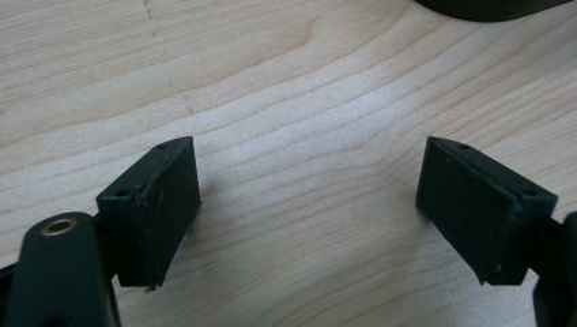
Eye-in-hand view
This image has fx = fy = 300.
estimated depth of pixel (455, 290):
91 millimetres
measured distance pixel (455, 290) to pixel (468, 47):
103 millimetres
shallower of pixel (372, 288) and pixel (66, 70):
pixel (372, 288)
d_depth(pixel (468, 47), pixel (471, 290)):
39 millimetres
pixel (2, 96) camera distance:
118 millimetres
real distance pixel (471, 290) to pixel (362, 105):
73 millimetres
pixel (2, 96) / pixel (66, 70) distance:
25 millimetres
